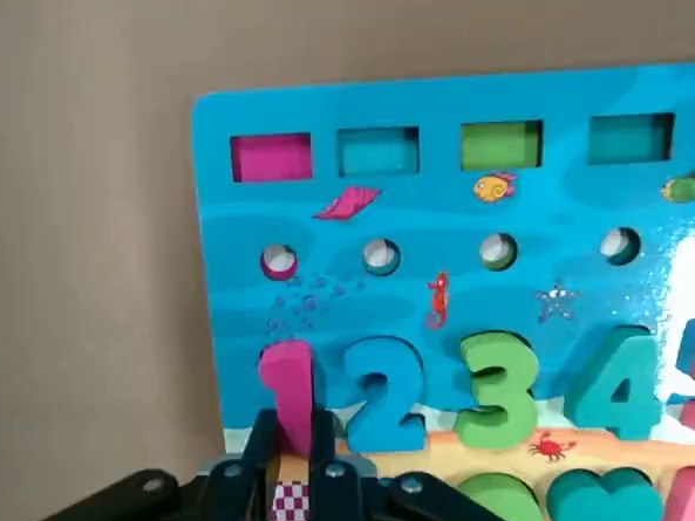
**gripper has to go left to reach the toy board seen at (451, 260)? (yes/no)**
no

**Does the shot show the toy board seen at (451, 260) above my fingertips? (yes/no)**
yes

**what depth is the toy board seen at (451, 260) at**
14.5 cm

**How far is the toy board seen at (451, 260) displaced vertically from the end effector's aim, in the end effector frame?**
up 6.0 cm

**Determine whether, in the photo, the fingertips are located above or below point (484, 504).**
above

